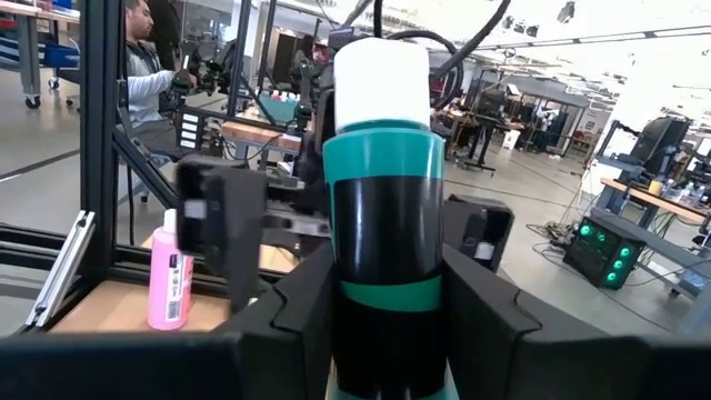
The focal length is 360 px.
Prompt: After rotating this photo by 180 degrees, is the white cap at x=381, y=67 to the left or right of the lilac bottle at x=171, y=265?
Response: Left

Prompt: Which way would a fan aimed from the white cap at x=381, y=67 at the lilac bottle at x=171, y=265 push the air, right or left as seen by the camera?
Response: Left

